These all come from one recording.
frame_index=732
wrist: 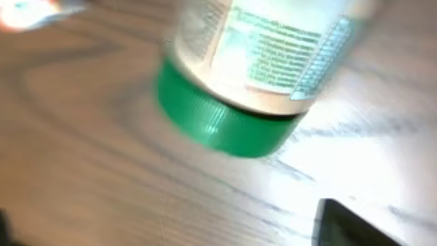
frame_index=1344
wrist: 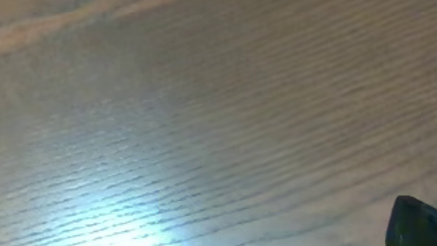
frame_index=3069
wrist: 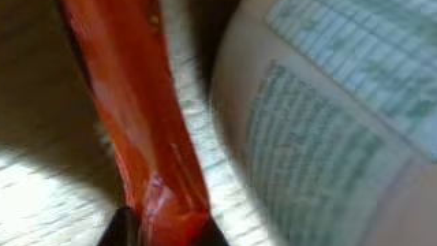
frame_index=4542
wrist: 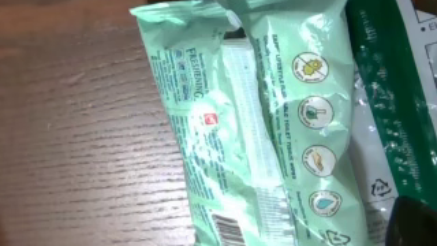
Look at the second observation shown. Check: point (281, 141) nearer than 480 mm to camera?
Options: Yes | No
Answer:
Yes
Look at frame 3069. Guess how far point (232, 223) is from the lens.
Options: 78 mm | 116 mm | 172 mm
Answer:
116 mm
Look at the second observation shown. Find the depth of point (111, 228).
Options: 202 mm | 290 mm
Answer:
290 mm
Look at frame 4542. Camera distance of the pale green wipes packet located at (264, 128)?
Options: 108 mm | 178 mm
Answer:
178 mm
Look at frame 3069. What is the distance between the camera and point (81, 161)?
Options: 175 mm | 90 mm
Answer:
90 mm
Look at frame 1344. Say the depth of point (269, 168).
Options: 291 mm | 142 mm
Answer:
291 mm
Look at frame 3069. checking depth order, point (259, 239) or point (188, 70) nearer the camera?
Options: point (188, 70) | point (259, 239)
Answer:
point (188, 70)
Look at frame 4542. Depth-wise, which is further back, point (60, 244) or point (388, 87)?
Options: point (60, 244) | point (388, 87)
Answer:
point (60, 244)
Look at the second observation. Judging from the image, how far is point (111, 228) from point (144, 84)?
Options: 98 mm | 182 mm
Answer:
98 mm
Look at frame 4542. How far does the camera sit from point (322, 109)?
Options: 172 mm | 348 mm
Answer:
172 mm
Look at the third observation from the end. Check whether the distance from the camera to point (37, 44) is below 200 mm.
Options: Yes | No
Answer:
No
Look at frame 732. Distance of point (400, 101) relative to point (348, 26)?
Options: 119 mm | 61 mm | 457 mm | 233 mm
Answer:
61 mm
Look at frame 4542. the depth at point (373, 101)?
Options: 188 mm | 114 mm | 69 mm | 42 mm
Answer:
188 mm
